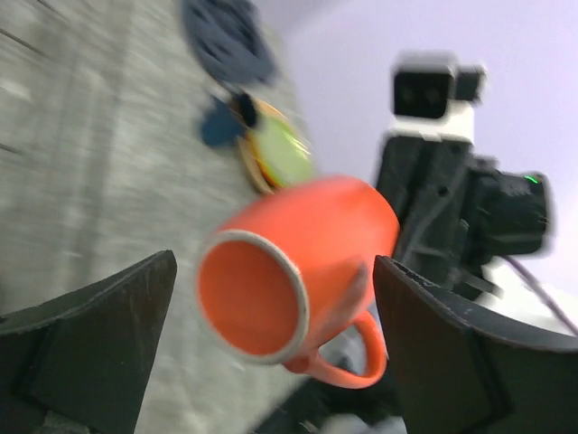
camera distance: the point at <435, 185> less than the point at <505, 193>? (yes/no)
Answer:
Yes.
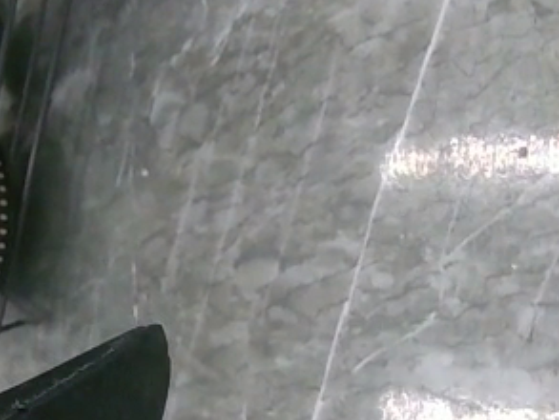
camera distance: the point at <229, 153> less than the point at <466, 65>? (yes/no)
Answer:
No.
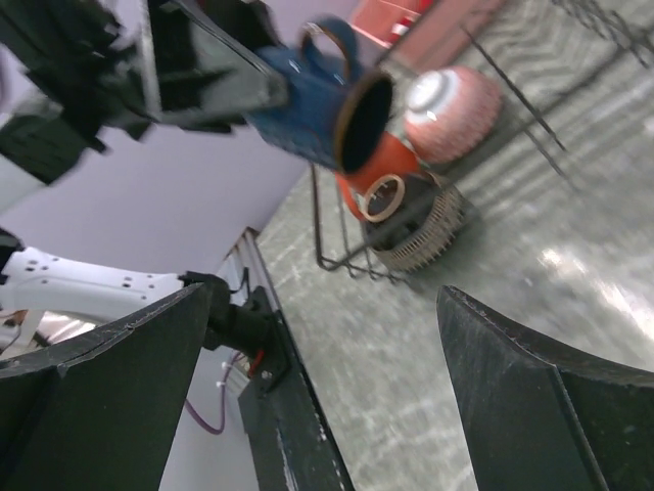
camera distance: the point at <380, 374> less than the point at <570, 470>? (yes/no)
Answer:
No.
